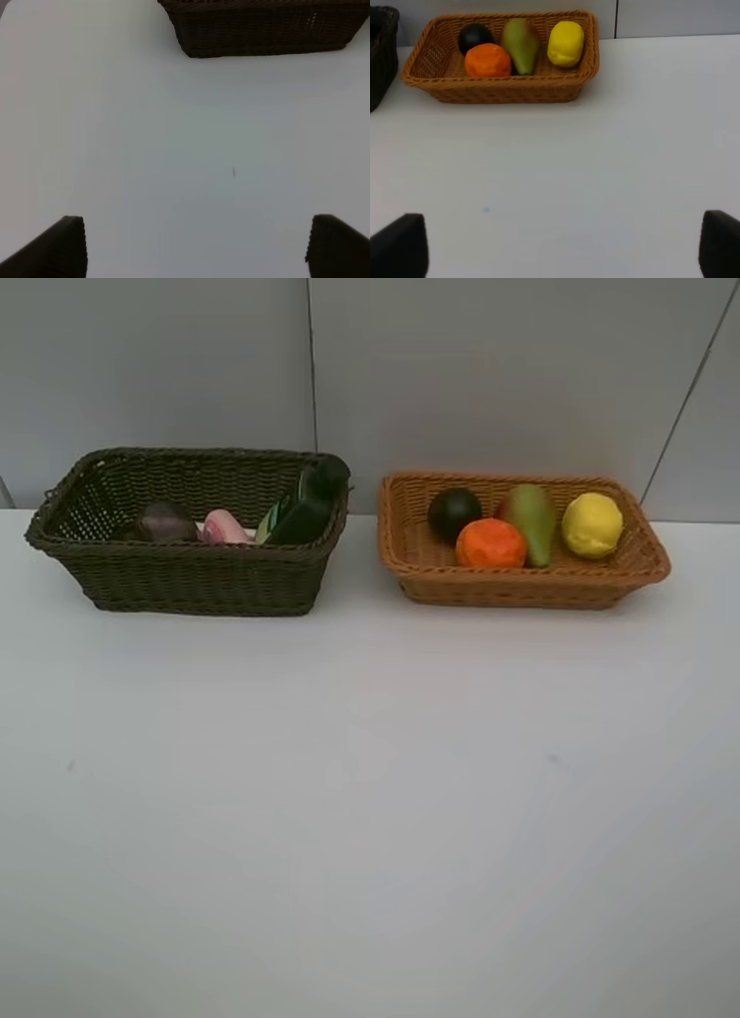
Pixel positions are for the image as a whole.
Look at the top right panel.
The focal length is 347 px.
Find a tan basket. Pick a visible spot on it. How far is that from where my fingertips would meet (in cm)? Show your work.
Where the fingertips would meet: at (567, 230), depth ≈ 12.0 cm
Tan basket: at (497, 90), depth ≈ 51.9 cm
Ahead = object depth - fingertip depth = 51.9 - 12.0 = 39.9 cm
Right of the fingertips ≈ -8.9 cm
Down from the fingertips ≈ -10.6 cm
Total distance = √(ahead² + right² + down²) = √(39.9² + (-8.9)² + (-10.6)²) = 42.2 cm
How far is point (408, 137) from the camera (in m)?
0.527
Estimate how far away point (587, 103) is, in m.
0.550
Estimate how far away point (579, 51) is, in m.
0.565
